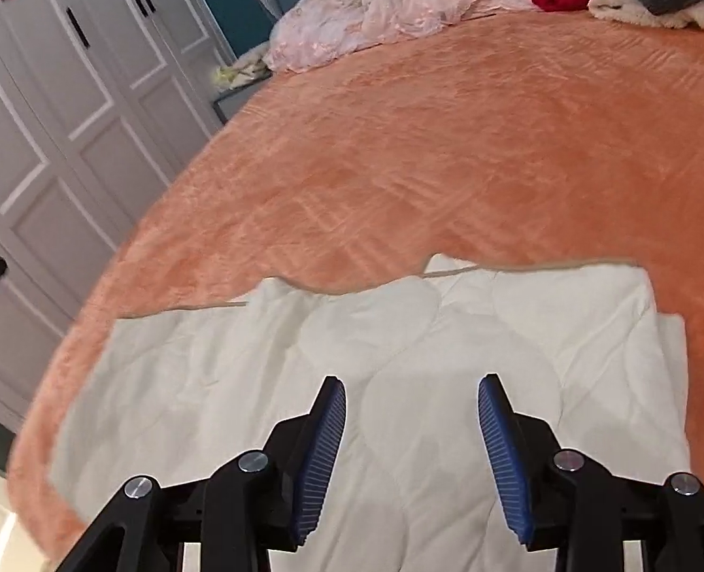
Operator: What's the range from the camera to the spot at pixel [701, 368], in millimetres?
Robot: 184mm.
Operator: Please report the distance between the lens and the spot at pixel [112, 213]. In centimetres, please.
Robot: 134.1cm.
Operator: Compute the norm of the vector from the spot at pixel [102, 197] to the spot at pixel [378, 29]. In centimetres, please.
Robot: 114.1cm.
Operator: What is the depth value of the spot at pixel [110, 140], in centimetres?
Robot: 131.8cm.
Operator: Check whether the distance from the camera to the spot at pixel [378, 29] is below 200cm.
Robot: Yes.
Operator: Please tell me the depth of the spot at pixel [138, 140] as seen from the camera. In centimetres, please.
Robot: 144.7cm.
